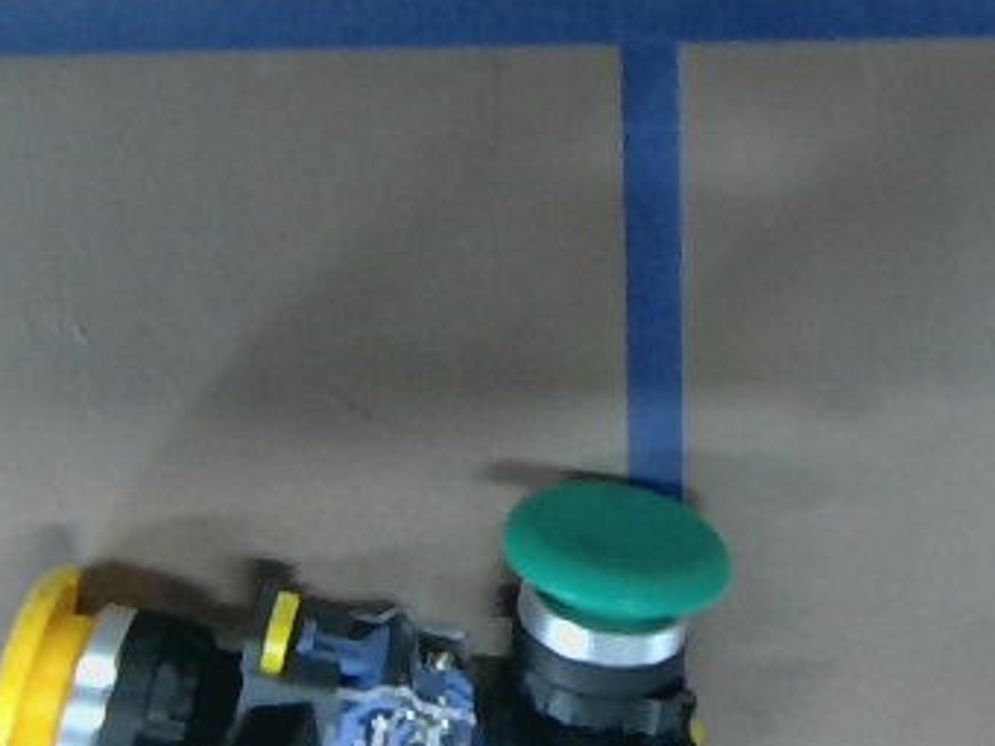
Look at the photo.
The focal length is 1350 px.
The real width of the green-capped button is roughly 1.4 inches.
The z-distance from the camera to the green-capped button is 8.6 inches.
